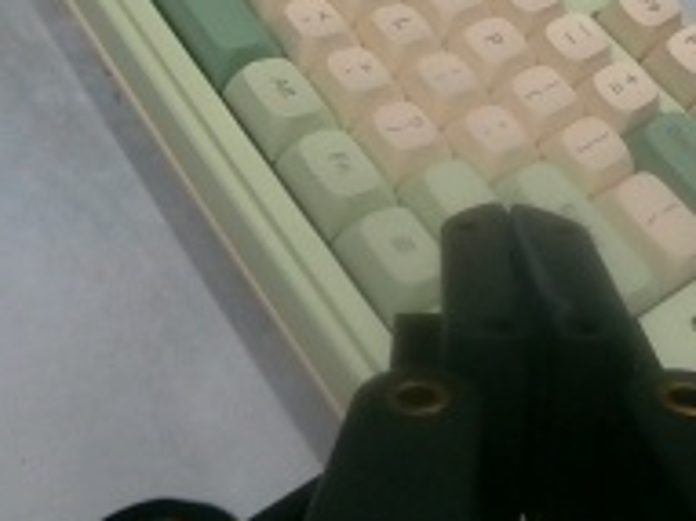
Question: Depth check: is point (530, 67) in front of point (665, 486) from the camera's point of view?
Answer: Nope.

Question: Please report the distance between the lens and the keyboard @ (435, 16). I need it in millimetres.
Answer: From the lens, the keyboard @ (435, 16) is about 200 millimetres away.

Question: Along the viewing direction, how far away is point (431, 183), in millimetres?
Answer: Point (431, 183) is at a depth of 166 millimetres.

Question: Relative to the camera, is point (249, 253) nearer than point (464, 318)?
Answer: Nope.

Question: Estimate the real-world distance between the keyboard @ (435, 16) and point (530, 67). I need it in millimetres.
Answer: Going straight from the keyboard @ (435, 16) to point (530, 67) covers 28 millimetres.

